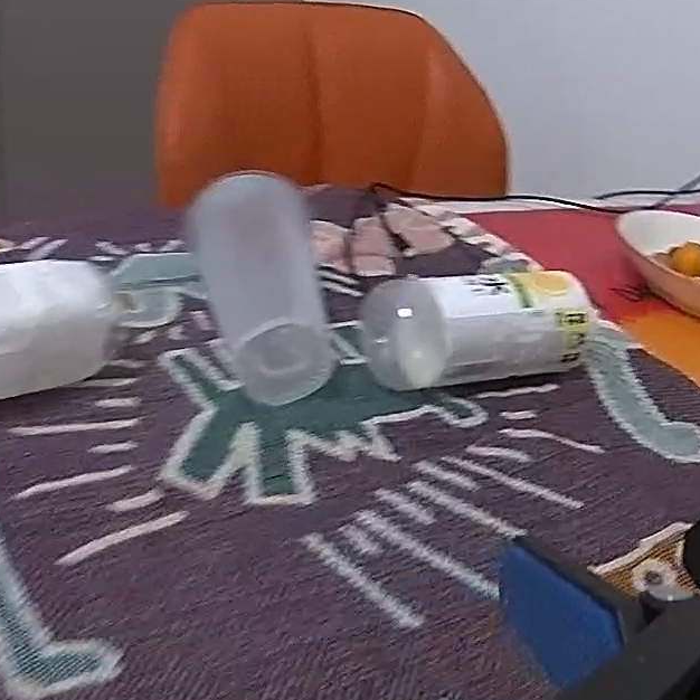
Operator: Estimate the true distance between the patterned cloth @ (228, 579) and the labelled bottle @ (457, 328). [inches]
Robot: 7.5 inches.
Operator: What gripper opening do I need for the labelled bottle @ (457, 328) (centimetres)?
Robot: 5.7 centimetres.
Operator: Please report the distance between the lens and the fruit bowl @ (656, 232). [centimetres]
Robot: 69.0 centimetres.
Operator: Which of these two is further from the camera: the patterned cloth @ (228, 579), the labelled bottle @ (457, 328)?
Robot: The labelled bottle.
